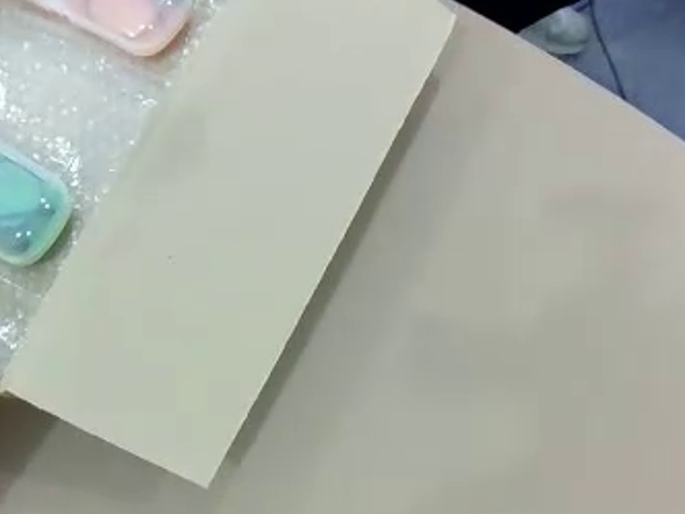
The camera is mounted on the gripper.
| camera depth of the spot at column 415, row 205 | 49.2 centimetres |
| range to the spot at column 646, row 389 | 48.7 centimetres |
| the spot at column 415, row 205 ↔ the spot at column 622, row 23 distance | 138.7 centimetres |
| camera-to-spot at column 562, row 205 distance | 50.7 centimetres |
